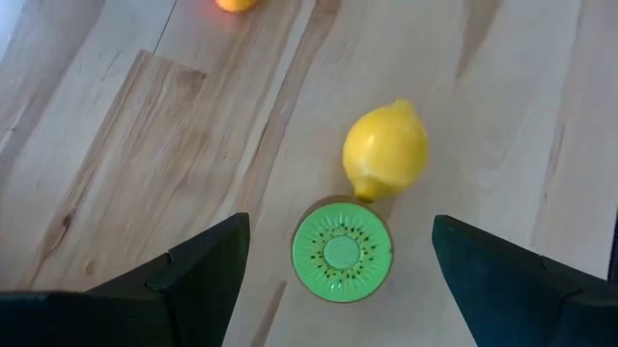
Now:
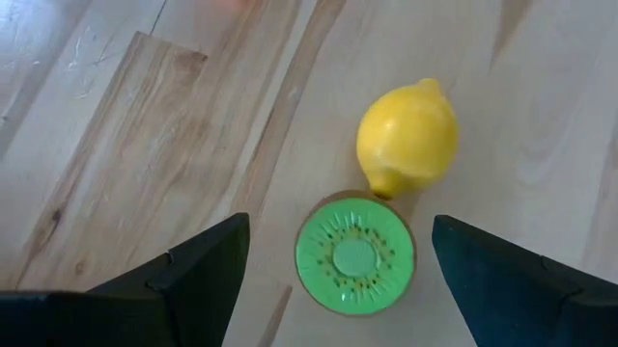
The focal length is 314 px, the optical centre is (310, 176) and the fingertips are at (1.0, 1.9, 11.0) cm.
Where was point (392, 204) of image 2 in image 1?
[373, 207]
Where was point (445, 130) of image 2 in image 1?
[417, 146]
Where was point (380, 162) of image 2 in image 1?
[363, 171]
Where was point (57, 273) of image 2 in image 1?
[68, 273]
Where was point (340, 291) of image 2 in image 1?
[330, 282]
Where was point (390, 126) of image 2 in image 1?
[371, 142]
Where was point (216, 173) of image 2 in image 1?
[217, 180]
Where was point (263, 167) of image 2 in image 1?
[259, 174]
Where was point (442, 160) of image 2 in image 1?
[415, 170]
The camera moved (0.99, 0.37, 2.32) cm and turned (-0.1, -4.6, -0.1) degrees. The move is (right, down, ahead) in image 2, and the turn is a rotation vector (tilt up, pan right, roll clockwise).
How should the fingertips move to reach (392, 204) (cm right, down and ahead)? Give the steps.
In image 1: (373, 207)
Lens distortion: small
Without the rotation = (373, 207) rotated by (0.1, 4.6, 0.1) degrees = (400, 207)
Parallax in x = 400 - 392 = 8 px, too small to triangulate
Depth by eye ≈ 17.7 cm
Right of the camera = (x - centre x) * depth / focal length = (392 - 310) * 17.7 / 314 = 4.6 cm
Down from the camera = (y - centre y) * depth / focal length = (204 - 176) * 17.7 / 314 = 1.6 cm
From the fingertips = (right, down, depth) - fingertips = (4.6, 1.6, 17.7) - (1.0, 1.9, 11.0) = (3.6, -0.3, 6.7) cm
Is that point where the fingertips would close? no
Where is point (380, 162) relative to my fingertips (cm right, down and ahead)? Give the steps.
In image 1: (363, 171)
Lens distortion: small
Without the rotation = (363, 171) rotated by (0.1, 4.6, 0.1) degrees = (389, 170)
Parallax in x = 389 - 380 = 9 px, too small to triangulate
Depth by eye ≈ 14.2 cm
Right of the camera = (x - centre x) * depth / focal length = (380 - 310) * 14.2 / 314 = 3.2 cm
Down from the camera = (y - centre y) * depth / focal length = (162 - 176) * 14.2 / 314 = -0.6 cm
From the fingertips = (right, down, depth) - fingertips = (3.2, -0.6, 14.2) - (1.0, 1.9, 11.0) = (2.2, -2.5, 3.2) cm
Is that point where the fingertips would close? no
